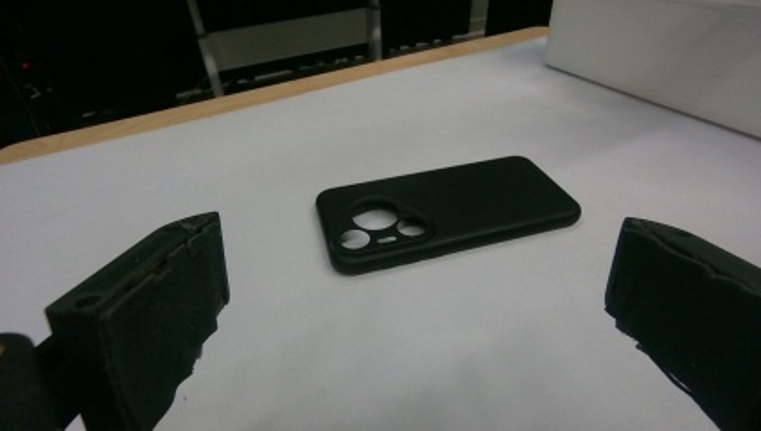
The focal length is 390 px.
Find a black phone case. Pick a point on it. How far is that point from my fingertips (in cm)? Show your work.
Where the fingertips would meet: at (413, 241), depth ≈ 11.4 cm
Black phone case: at (471, 205), depth ≈ 25.3 cm
Forward = object depth - fingertip depth = 25.3 - 11.4 = 13.9 cm
Right of the fingertips ≈ 4.9 cm
Down from the fingertips ≈ -1.4 cm
Total distance = √(forward² + right² + down²) = √(13.9² + 4.9² + (-1.4)²) = 14.8 cm
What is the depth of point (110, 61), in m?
1.492
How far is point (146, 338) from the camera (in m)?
0.065
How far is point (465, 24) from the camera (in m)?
2.593
